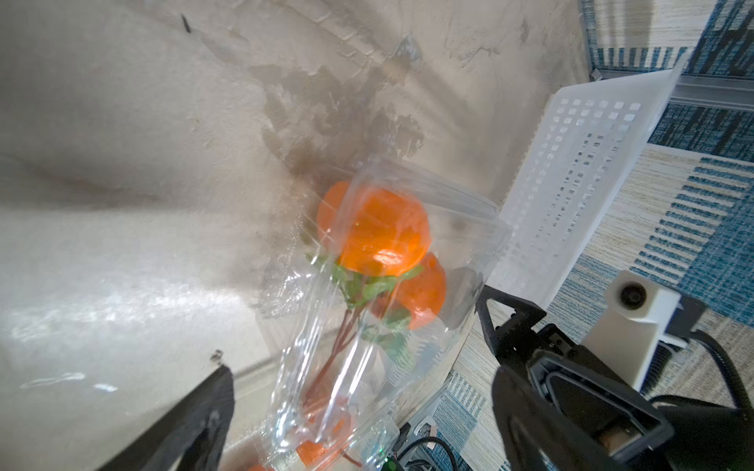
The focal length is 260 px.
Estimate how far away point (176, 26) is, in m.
0.087
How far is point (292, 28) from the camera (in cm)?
11.1
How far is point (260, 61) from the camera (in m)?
0.108
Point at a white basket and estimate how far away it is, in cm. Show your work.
Pixel: (601, 118)
Edges: (533, 139), (620, 186)
Size in pixels = √((620 - 533)² + (186 - 139)²) = 99 px
Physical size ≈ 11.6 cm
Depth = focal length × physical size / size in pixels = 260 × 11.6 / 99 = 30.5 cm
